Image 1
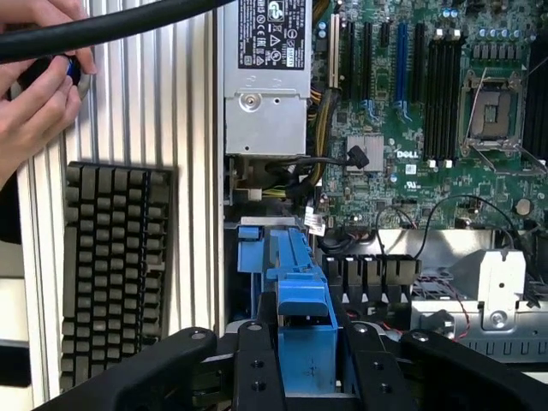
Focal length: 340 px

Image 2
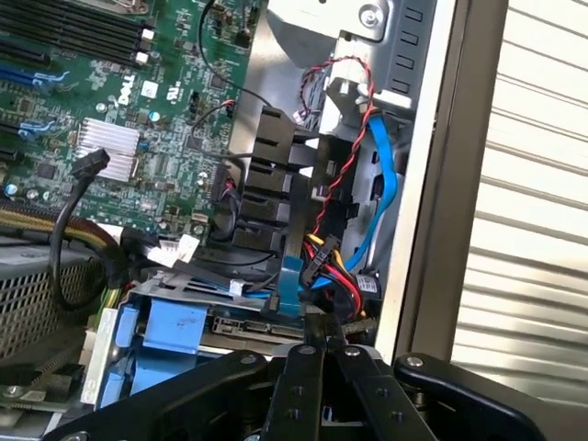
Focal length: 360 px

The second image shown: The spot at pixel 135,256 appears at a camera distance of 10.1 inches.
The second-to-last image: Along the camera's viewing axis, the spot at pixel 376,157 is 15.9 inches out.
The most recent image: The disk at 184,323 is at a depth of 6.9 inches.
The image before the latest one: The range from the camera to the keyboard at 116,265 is 16.0 inches.
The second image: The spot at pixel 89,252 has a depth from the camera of 11.7 inches.
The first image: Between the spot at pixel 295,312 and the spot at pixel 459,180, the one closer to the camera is the spot at pixel 295,312.
